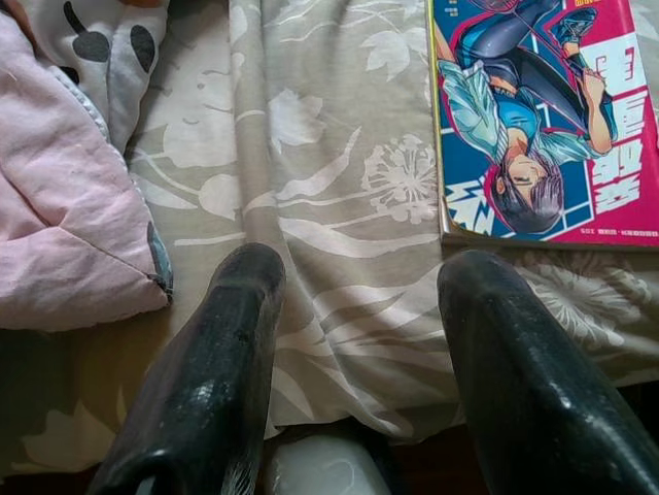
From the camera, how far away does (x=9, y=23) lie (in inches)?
8.27

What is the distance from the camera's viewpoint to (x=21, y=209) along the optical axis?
7.51 inches

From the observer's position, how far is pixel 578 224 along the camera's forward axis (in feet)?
0.82

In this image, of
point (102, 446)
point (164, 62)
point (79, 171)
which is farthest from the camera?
point (164, 62)

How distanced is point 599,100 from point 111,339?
1.112 feet

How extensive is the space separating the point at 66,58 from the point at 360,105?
171 mm

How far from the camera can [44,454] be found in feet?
0.77

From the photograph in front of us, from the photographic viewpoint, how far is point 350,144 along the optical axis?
10.60 inches

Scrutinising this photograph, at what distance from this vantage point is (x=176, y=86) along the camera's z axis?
0.27 metres

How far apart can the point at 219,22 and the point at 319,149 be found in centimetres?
11.2

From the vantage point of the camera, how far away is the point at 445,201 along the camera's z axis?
9.81 inches

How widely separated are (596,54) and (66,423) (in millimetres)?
409

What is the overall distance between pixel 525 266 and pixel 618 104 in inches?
5.17

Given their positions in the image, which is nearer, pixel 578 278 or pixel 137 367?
pixel 137 367

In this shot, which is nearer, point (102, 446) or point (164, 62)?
point (102, 446)

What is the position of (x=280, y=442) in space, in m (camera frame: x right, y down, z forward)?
(-0.034, 0.126, 0.267)

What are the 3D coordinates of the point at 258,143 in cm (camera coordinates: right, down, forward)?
(-4.3, -6.0, 24.4)

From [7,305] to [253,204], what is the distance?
0.12 meters

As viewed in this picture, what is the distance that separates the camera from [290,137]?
26.8 cm

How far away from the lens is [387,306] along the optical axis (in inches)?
9.54

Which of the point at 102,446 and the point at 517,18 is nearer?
the point at 102,446

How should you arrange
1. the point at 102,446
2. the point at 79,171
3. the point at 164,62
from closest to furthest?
1. the point at 79,171
2. the point at 102,446
3. the point at 164,62

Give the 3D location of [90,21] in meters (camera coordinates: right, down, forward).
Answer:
(-0.133, -0.123, 0.226)
